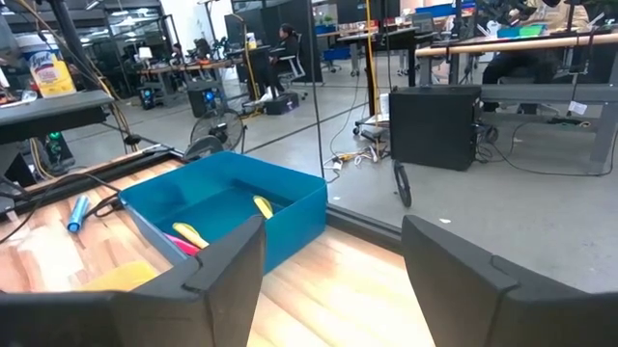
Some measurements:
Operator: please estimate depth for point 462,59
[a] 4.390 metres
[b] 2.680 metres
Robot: b
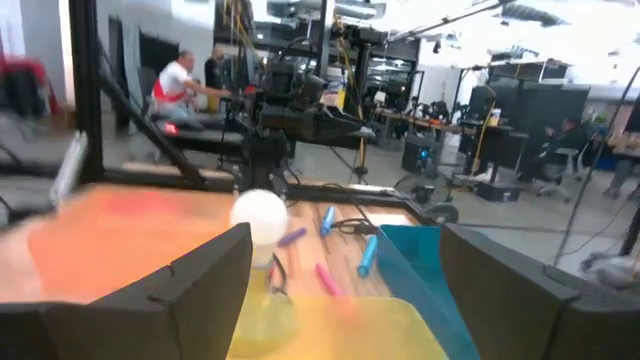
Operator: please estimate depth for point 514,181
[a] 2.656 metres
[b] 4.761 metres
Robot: b
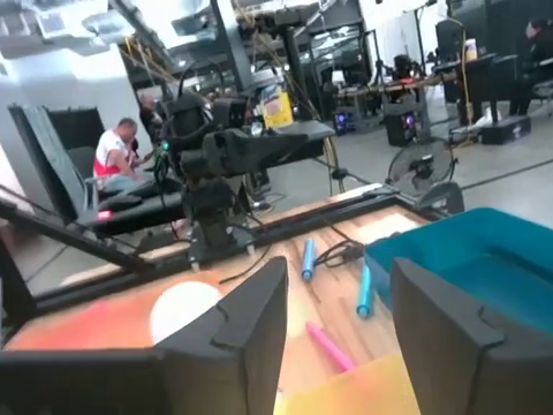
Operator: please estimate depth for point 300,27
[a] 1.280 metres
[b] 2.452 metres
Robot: a
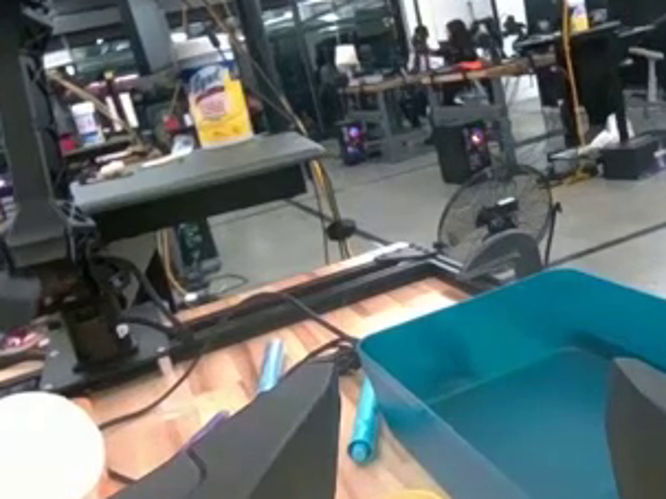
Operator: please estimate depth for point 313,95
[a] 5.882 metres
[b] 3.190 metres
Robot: a
